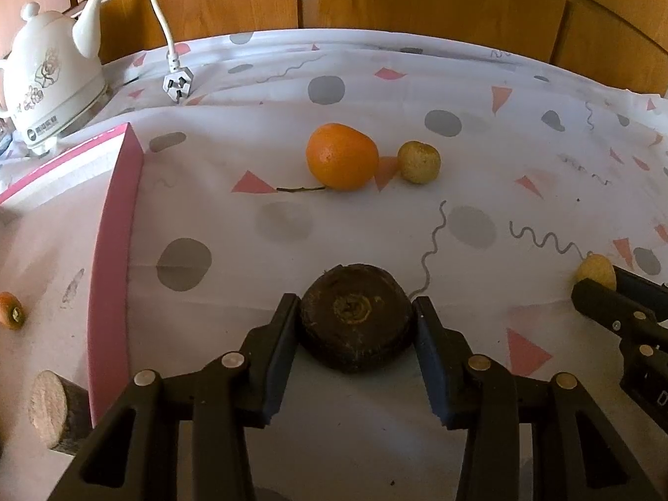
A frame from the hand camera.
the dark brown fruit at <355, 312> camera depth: 4.0 inches
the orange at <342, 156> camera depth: 6.0 inches
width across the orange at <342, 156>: 1.6 inches
